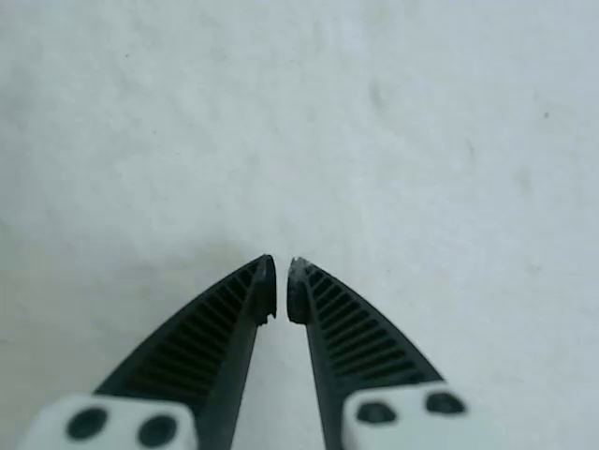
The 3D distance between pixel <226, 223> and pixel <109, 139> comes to 5 centimetres.
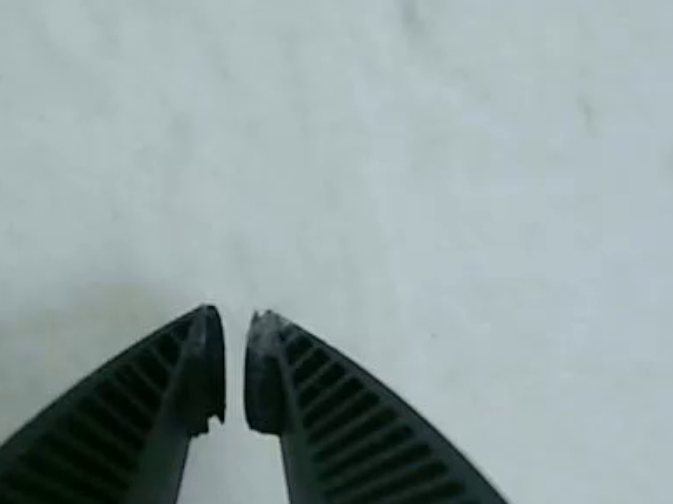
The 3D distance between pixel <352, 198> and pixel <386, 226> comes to 1 centimetre.
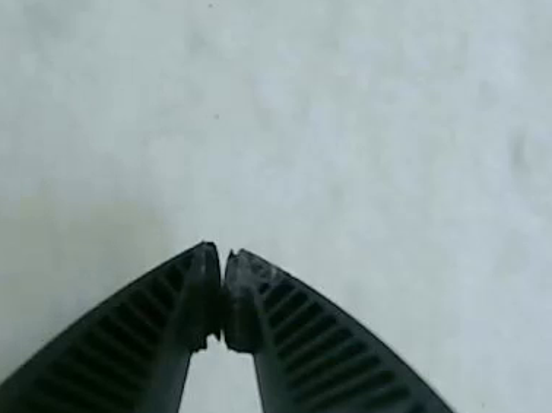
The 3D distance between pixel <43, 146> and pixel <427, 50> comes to 12 centimetres.
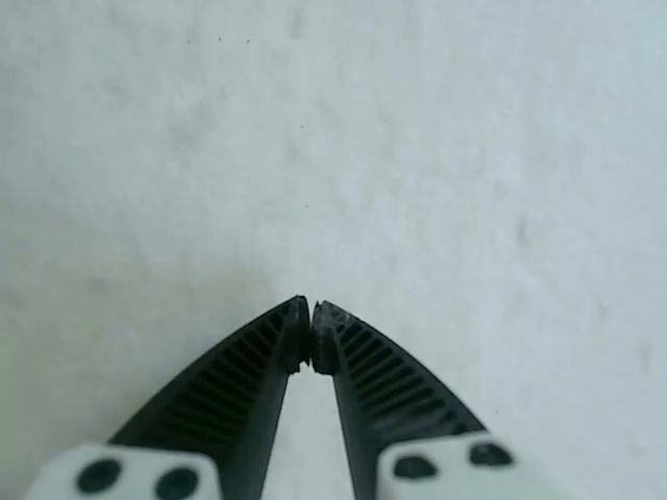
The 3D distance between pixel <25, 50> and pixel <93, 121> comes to 3 centimetres.
